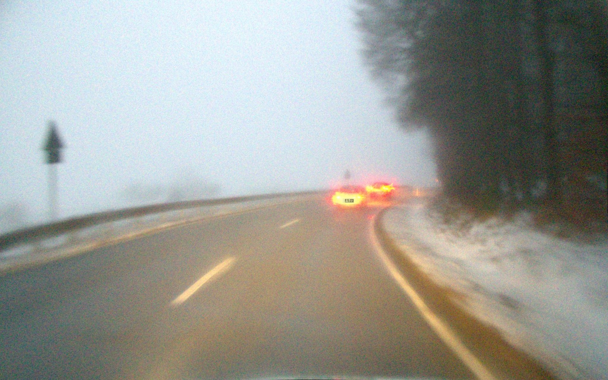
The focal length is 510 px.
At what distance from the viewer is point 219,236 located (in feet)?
47.8

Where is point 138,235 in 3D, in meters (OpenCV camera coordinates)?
(-4.79, 1.29, 14.35)

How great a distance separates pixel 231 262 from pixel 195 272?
1105mm

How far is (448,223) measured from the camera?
66.4 feet

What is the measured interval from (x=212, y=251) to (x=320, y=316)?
579 cm

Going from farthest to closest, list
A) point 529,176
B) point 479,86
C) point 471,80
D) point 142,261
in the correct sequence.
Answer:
point 479,86, point 471,80, point 529,176, point 142,261

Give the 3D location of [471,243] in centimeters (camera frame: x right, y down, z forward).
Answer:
(450, 150, 1419)

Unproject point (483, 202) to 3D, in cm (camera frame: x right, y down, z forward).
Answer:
(604, 51, 1771)

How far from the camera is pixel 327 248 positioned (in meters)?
12.3

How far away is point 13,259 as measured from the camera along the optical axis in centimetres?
938

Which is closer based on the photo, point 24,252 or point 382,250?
point 24,252

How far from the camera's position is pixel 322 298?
7.08 metres

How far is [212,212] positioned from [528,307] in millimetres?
18856

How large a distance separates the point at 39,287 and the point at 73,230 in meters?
4.75

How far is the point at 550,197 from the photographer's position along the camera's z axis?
46.1 ft

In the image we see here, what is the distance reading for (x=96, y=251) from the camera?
1132cm

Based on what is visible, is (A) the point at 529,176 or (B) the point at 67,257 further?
(A) the point at 529,176

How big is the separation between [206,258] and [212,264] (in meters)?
0.76

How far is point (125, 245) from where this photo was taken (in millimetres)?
12297

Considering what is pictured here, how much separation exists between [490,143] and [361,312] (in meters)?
15.5

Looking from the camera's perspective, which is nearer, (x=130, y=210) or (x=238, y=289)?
(x=238, y=289)

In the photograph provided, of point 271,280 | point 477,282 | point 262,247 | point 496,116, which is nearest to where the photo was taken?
point 271,280

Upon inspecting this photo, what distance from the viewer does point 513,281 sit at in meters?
9.31
